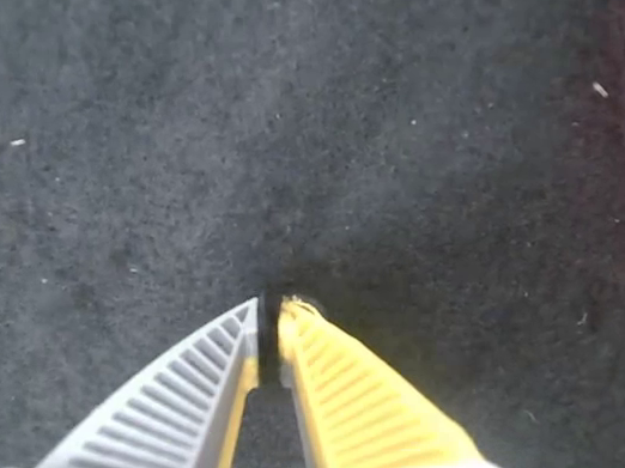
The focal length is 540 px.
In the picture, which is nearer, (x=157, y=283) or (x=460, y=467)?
(x=460, y=467)

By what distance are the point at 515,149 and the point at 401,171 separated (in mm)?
24

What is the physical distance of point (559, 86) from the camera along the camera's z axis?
11.4cm

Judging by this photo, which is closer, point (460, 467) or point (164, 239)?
point (460, 467)

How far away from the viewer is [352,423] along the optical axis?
0.091 m

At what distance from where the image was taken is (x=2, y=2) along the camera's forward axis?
0.104m

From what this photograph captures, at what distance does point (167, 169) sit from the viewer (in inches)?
4.56

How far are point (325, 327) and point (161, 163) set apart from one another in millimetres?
49

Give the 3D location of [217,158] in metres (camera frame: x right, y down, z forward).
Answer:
(-0.020, -0.016, 0.115)

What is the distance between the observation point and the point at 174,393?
94 millimetres

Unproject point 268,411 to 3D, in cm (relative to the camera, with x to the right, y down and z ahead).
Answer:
(-1.1, 4.4, 13.6)

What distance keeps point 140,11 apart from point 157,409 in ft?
0.245

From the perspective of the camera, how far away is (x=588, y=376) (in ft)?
0.449

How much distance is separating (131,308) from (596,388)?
0.115 meters

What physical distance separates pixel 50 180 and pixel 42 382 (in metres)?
0.051

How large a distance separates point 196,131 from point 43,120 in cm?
3.2

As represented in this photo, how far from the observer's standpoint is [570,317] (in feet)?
0.431

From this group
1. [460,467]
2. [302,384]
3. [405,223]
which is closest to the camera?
[460,467]

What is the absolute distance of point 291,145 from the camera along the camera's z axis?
115 millimetres

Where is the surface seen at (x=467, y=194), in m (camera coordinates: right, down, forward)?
(0.034, -0.009, 0.121)

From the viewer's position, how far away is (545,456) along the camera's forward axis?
144mm

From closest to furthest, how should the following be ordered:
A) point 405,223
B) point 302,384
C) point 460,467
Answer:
point 460,467 < point 302,384 < point 405,223
